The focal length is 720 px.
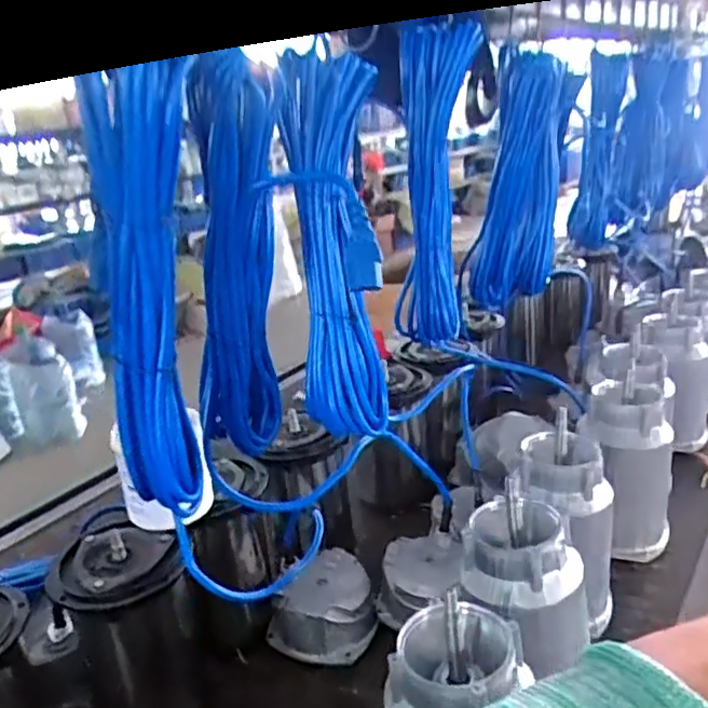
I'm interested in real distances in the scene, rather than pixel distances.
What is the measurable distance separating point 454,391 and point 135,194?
0.826m

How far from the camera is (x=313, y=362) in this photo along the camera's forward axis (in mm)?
707

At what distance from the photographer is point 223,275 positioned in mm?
629

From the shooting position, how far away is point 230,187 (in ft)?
1.909

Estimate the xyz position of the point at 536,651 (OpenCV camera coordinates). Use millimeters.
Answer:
(176, 286, 690)

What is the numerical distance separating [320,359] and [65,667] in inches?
17.75

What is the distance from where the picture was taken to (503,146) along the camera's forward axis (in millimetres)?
1163

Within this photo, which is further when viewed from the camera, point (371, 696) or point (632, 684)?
point (371, 696)

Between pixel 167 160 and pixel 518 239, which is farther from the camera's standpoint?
pixel 518 239

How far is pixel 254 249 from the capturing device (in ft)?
2.019

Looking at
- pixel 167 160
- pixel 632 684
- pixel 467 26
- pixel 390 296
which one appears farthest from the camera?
pixel 390 296

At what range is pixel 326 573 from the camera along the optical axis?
89.8cm

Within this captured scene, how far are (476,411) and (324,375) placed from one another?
60.4 cm

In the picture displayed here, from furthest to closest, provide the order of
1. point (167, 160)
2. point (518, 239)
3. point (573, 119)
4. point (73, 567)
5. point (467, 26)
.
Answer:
point (518, 239), point (573, 119), point (467, 26), point (73, 567), point (167, 160)

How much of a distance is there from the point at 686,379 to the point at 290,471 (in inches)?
31.56

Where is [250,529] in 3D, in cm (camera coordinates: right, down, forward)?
(-13.0, 22.2, 90.7)

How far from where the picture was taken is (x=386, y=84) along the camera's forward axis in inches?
33.73

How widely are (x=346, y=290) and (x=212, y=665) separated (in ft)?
1.617

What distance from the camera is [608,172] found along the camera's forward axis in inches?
56.34

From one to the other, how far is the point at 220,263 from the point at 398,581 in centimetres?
45.6

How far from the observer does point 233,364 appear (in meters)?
0.678

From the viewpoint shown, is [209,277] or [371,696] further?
[371,696]

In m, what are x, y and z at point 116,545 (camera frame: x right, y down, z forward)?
(-0.245, 0.197, 0.738)
